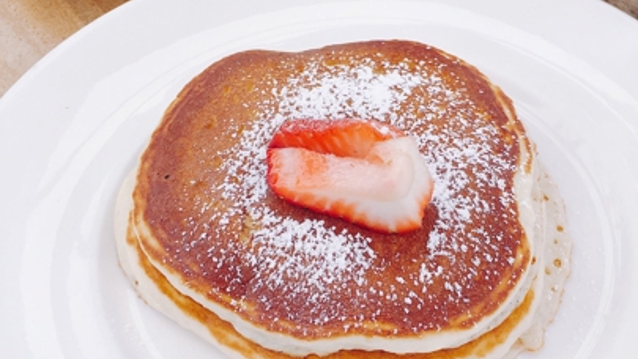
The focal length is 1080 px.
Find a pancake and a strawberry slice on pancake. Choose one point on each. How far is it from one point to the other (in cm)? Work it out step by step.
Pancake: at (334, 262), depth ≈ 35.3 cm
Strawberry slice on pancake: at (352, 172), depth ≈ 35.4 cm
Offset in the image plane ≈ 3.0 cm
Depth offset = 35.4 - 35.3 = 0.1 cm
Distance = √(offset in the image plane² + depth offset²) = √(3.0² + 0.1²) = 3.0 cm
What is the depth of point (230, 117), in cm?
39.1
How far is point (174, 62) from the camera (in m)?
0.425
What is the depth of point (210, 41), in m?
0.432
